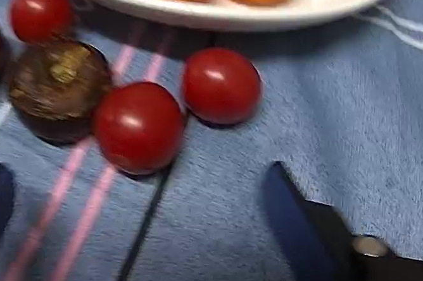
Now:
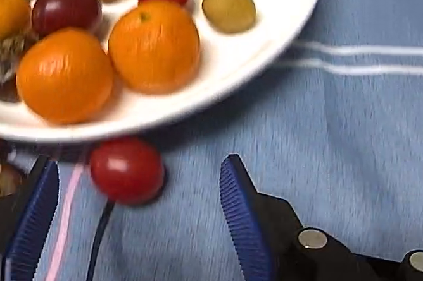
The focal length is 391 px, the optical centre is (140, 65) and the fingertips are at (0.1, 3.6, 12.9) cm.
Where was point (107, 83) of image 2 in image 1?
out of view
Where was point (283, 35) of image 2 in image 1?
out of view
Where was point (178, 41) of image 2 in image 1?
out of view
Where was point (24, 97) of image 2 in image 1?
out of view
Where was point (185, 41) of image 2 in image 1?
out of view
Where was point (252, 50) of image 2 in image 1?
out of view
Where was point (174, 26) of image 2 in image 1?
out of view
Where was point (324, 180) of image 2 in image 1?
[396, 124]
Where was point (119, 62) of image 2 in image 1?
out of view
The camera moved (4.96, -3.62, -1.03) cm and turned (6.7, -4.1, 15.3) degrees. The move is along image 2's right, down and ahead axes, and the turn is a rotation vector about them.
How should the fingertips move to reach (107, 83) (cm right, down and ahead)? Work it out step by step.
In image 1: out of view, so can't triangulate
Depth by eye ≈ 17.3 cm
Right of the camera = (x - centre x) * depth / focal length = (107 - 140) * 17.3 / 391 = -1.5 cm
Down from the camera = (y - centre y) * depth / focal length = (83 - 65) * 17.3 / 391 = 0.8 cm
Offset = (right, down, depth) - fingertips = (-1.5, 0.8, 17.3) - (0.1, 3.6, 12.9) = (-1.6, -2.8, 4.4) cm
Between the fingers? no
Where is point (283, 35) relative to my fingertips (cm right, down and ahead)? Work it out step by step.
In image 1: out of view, so can't triangulate
Depth by eye ≈ 15.8 cm
Right of the camera ≈ 6.1 cm
Down from the camera ≈ -1.3 cm
Offset = (right, down, depth) - fingertips = (6.1, -1.3, 15.8) - (0.1, 3.6, 12.9) = (6.0, -4.9, 2.9) cm
Between the fingers? no
